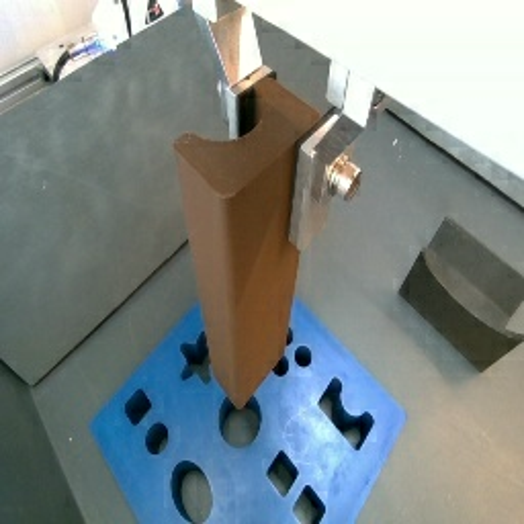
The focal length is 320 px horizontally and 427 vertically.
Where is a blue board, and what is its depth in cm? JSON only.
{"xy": [326, 426], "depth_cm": 31.6}
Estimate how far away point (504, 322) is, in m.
0.404
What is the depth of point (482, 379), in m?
0.382
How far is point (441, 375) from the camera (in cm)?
38.5
